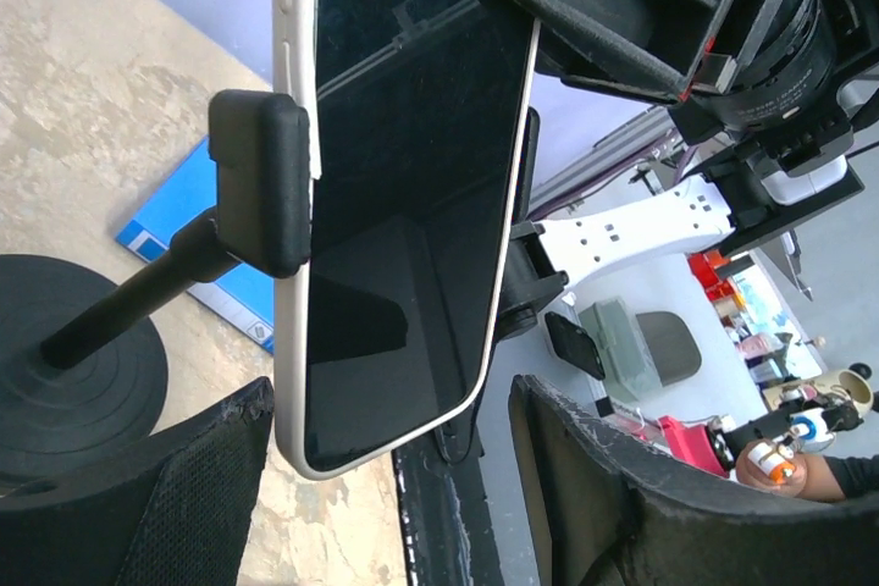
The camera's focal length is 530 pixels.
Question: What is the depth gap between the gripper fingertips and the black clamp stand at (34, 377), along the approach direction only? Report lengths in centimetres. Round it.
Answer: 5 centimetres

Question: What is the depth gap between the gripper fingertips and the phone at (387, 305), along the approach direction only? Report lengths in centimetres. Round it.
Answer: 1 centimetre

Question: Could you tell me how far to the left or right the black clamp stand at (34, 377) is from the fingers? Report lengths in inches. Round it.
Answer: left by 6 inches

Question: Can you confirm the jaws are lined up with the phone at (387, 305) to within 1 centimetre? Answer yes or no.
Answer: no

